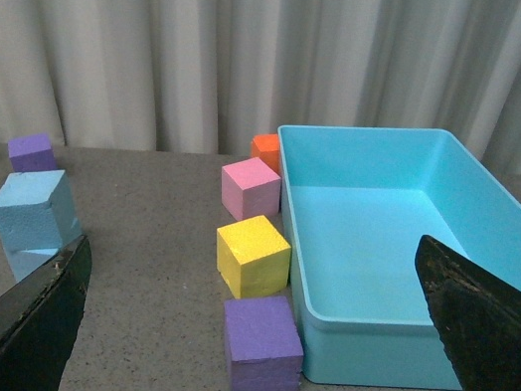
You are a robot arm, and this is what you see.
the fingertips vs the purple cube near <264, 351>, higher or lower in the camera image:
higher
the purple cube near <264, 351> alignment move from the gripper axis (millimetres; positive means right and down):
+32, +218
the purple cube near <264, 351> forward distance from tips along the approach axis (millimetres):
116
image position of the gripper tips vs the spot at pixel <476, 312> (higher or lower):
higher
